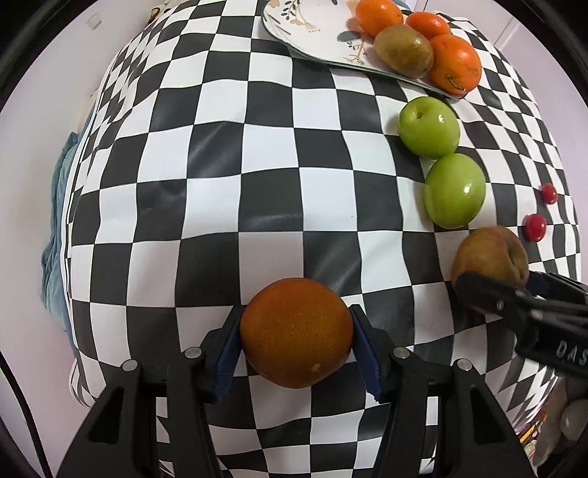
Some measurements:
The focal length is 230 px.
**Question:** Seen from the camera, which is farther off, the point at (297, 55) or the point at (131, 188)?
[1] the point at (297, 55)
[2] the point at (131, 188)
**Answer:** [1] the point at (297, 55)

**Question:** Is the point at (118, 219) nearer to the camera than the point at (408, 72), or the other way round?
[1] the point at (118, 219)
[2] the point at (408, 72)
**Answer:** [1] the point at (118, 219)

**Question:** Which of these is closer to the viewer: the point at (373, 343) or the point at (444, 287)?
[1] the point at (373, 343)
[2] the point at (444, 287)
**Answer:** [1] the point at (373, 343)

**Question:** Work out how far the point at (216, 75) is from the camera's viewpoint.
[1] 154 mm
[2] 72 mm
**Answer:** [1] 154 mm

